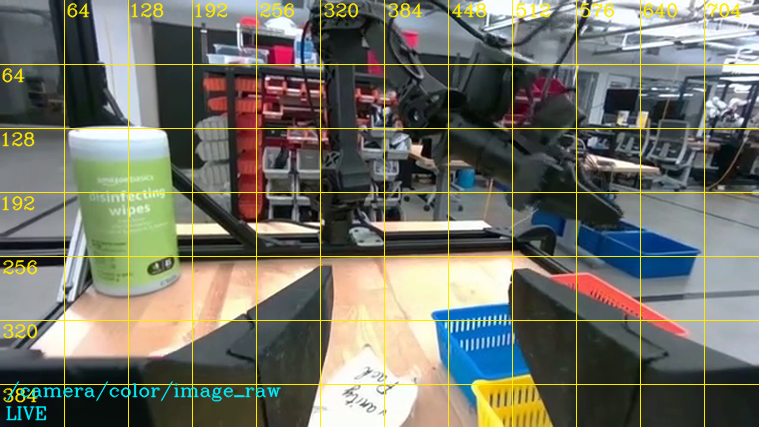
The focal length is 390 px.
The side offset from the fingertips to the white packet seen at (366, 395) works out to 24 mm left.
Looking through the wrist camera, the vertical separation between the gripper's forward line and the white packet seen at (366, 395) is 210 mm down.
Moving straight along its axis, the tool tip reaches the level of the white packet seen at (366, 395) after 163 mm.
